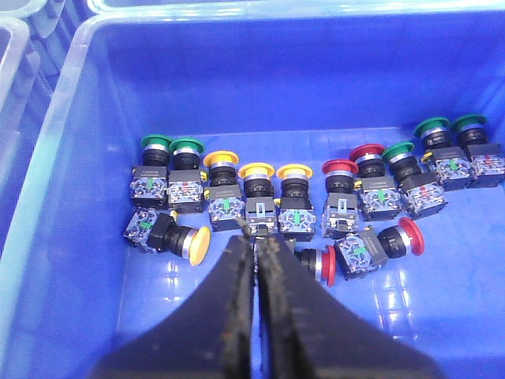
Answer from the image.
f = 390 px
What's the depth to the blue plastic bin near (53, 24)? 37.9 centimeters.
